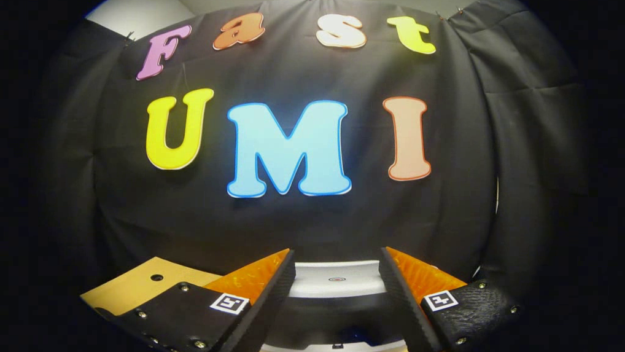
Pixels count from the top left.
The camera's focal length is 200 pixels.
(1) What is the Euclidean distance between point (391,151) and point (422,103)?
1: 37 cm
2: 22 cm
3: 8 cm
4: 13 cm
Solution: 2
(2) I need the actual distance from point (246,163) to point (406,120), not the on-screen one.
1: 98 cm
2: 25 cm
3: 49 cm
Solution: 3
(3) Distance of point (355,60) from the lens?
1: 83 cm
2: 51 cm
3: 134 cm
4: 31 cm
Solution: 2
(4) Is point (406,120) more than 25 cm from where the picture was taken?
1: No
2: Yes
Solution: 2
